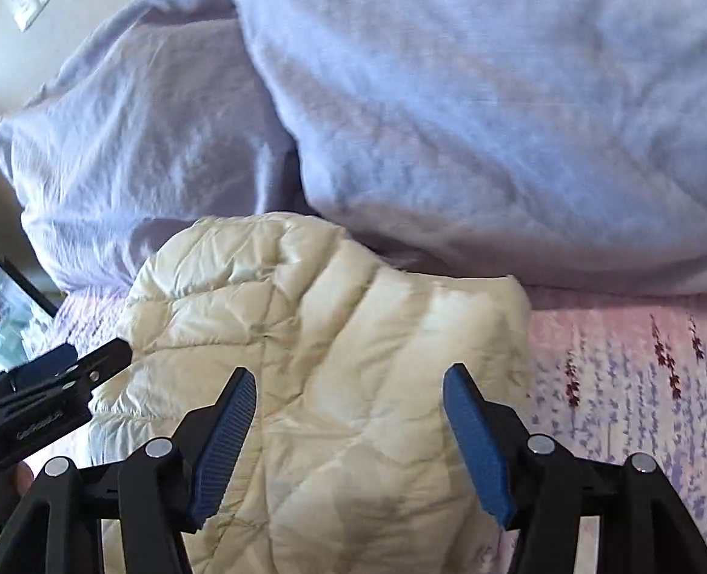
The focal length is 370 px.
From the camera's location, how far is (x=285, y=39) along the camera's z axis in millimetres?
229

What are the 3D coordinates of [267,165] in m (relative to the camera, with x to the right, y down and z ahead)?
(-0.076, -0.107, 0.313)

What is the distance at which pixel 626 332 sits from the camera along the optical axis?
238mm

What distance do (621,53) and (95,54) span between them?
465 mm

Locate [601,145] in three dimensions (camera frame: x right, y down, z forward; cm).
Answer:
(14.8, -8.3, 17.5)

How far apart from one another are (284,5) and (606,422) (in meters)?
0.378

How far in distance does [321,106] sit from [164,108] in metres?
0.154

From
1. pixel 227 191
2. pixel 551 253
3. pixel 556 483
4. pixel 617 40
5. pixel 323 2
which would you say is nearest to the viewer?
pixel 556 483

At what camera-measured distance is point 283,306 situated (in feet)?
0.736

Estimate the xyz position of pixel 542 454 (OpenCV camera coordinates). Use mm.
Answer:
(42, 37, 69)

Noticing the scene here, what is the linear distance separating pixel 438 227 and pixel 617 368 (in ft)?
0.581

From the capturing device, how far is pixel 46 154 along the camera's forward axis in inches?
14.12

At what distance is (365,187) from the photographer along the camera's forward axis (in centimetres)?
26.9

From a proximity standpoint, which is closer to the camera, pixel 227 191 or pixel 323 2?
pixel 323 2

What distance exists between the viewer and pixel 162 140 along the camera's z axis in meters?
0.296

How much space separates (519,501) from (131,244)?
486 mm

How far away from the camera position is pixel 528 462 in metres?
0.070

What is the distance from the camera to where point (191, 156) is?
30.5 centimetres

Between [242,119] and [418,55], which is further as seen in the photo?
[242,119]

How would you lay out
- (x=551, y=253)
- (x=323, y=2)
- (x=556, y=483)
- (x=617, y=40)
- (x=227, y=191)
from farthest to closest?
1. (x=227, y=191)
2. (x=551, y=253)
3. (x=323, y=2)
4. (x=617, y=40)
5. (x=556, y=483)

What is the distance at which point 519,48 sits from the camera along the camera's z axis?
0.164 metres

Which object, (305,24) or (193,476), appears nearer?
(193,476)

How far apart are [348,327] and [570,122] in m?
0.179
